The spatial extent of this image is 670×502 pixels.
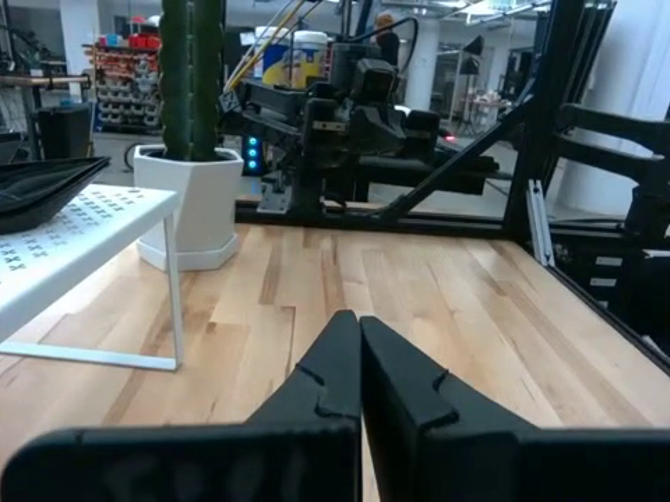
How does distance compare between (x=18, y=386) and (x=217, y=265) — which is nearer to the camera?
(x=18, y=386)

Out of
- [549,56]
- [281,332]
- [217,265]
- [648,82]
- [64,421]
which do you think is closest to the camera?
[64,421]

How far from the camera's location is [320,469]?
0.118 ft

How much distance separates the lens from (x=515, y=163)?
76.3 cm

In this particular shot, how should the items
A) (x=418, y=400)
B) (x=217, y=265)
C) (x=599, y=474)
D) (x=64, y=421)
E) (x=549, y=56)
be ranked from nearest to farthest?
(x=599, y=474)
(x=418, y=400)
(x=64, y=421)
(x=217, y=265)
(x=549, y=56)

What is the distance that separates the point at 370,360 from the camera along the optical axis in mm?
85

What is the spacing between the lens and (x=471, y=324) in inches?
18.46

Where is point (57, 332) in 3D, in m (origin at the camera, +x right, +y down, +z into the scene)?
(-0.249, 0.073, 0.395)

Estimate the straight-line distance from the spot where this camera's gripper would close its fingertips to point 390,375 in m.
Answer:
0.03

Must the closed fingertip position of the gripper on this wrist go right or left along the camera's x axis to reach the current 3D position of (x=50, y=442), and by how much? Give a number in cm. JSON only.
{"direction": "left", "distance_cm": 2.9}

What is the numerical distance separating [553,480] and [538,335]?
0.47 meters

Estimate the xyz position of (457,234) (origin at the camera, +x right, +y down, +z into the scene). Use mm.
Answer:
(193, -25, 726)

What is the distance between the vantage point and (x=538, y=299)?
1.730ft

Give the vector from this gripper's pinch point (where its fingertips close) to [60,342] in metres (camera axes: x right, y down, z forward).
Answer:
(-0.246, 0.059, 0.273)

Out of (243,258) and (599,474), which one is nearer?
(599,474)

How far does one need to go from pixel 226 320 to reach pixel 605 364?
1.184 ft

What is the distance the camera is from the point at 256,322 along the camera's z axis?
436 mm

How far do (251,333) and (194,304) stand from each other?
0.08 m

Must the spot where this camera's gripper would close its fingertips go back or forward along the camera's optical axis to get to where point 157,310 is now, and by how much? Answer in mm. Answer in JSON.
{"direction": "forward", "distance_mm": 329}

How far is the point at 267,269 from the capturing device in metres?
0.54

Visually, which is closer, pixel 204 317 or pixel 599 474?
pixel 599 474

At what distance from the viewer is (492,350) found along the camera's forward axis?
1.419 ft

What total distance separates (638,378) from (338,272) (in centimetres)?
31.5

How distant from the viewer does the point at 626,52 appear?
2.80 m

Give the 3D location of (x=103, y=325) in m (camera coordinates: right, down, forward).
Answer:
(-0.214, 0.069, 0.409)

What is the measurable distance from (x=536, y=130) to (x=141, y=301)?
0.64 m

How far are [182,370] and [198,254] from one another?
0.17m
